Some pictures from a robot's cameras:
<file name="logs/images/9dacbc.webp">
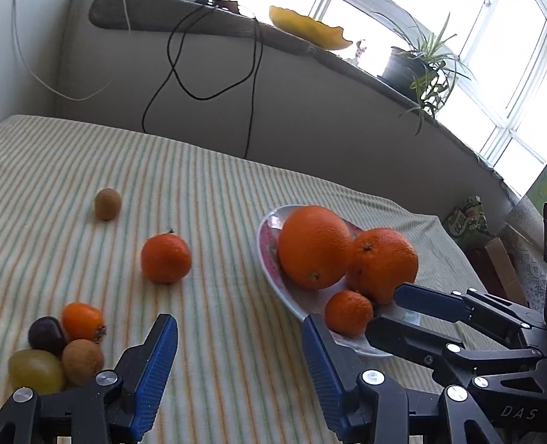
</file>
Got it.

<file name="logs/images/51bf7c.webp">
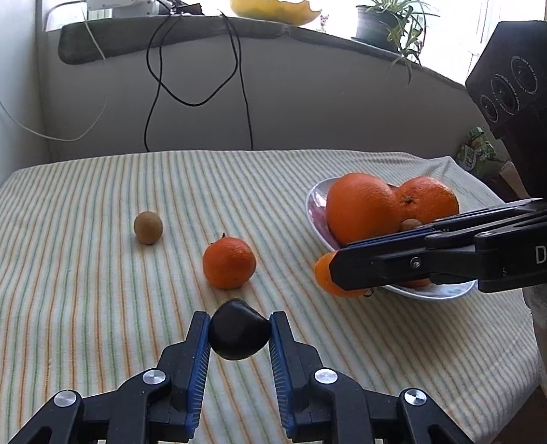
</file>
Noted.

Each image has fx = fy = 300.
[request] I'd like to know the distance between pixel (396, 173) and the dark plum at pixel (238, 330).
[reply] 411 millimeters.
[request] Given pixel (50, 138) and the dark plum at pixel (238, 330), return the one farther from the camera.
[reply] Pixel (50, 138).
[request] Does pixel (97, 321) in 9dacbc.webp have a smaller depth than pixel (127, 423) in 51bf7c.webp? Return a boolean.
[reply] False
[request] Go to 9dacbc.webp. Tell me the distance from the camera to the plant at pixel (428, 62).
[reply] 574 millimeters.
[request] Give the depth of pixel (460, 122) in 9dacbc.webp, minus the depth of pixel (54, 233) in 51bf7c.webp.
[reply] 1329 millimeters.
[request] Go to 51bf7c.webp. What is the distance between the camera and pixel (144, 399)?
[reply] 61 millimeters.
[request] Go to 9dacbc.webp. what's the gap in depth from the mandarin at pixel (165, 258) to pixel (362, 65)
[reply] 1021 millimeters.
